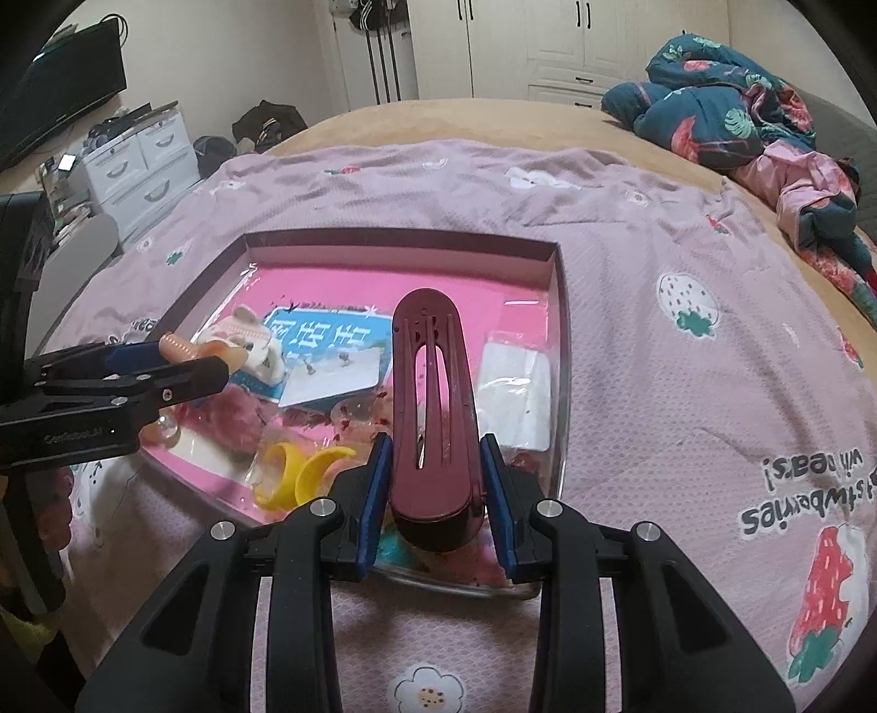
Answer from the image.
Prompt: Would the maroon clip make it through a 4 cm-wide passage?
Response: yes

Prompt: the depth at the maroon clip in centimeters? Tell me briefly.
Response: Looking through the camera, the maroon clip is about 9.4 cm away.

